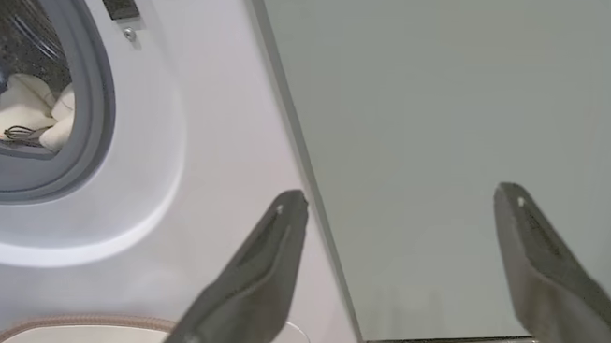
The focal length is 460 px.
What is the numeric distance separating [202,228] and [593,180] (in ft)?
1.132

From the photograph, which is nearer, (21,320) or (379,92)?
(379,92)

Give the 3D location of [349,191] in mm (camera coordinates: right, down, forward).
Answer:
(37, 17, 387)

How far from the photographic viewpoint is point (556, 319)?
6.8cm

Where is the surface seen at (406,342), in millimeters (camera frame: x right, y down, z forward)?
(121, 207, 551)

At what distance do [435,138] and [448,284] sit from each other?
6.93 inches

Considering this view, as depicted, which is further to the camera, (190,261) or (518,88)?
(190,261)

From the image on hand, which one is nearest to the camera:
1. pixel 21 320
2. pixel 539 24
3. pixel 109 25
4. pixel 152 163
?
pixel 539 24

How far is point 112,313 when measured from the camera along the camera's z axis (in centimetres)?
56.8

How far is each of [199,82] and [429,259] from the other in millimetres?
253

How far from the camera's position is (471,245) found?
40.2 cm

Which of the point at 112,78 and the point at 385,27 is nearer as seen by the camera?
the point at 385,27

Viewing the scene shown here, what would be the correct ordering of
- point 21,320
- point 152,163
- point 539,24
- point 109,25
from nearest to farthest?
point 539,24
point 109,25
point 152,163
point 21,320

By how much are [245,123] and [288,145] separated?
36 mm

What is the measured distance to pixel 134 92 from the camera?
391 millimetres

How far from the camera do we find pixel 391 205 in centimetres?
38.9

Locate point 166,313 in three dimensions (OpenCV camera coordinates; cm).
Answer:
(-14.8, 15.5, 54.8)

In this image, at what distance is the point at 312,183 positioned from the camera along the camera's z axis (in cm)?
40.2

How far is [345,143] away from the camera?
0.358 meters

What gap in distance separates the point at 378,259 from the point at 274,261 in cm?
36.2

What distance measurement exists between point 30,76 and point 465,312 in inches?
21.30

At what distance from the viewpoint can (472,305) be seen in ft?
1.492

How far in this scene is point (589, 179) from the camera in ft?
1.093
